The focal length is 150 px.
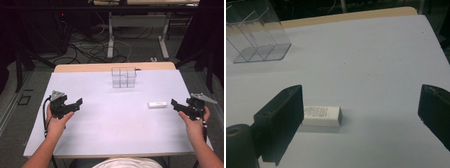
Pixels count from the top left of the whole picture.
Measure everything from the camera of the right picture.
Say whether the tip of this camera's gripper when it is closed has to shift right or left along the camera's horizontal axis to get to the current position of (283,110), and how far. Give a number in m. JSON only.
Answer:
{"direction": "left", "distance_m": 0.041}

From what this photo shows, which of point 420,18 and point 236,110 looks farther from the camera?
point 420,18

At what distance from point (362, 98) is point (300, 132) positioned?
9.3 cm

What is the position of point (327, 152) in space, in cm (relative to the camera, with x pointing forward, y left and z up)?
(17.1, 1.2, -7.7)

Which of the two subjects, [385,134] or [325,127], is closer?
[385,134]

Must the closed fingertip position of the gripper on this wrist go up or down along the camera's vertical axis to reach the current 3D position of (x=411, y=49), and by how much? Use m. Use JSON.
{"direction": "up", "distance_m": 0.066}

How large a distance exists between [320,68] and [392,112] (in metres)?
0.14

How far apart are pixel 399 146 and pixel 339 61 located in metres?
0.17

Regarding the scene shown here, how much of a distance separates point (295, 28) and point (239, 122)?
265 mm

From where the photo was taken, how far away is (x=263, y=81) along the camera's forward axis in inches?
11.13

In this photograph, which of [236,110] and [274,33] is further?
[274,33]

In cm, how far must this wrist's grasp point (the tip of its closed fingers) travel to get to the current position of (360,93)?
10.5

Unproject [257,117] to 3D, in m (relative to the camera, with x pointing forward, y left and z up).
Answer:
(0.064, 0.033, -0.014)

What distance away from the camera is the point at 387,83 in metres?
0.22

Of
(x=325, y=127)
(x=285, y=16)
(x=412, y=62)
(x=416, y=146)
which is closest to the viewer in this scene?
(x=416, y=146)

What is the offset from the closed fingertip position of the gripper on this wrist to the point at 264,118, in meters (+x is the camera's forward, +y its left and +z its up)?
(-0.048, 0.046, -0.008)

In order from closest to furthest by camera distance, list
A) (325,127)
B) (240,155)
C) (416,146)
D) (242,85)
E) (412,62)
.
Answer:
(240,155)
(416,146)
(325,127)
(412,62)
(242,85)

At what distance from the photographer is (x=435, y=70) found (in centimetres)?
21.3

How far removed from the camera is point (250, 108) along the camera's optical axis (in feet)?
0.80

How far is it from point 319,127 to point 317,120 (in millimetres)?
18

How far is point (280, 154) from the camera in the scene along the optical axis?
0.07 m

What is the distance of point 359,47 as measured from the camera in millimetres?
287

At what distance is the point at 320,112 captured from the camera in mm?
183

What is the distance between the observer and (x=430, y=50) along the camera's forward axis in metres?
0.24

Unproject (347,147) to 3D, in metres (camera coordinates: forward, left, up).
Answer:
(0.170, -0.011, -0.071)

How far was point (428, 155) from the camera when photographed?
14.6cm

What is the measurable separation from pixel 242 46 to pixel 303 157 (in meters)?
0.25
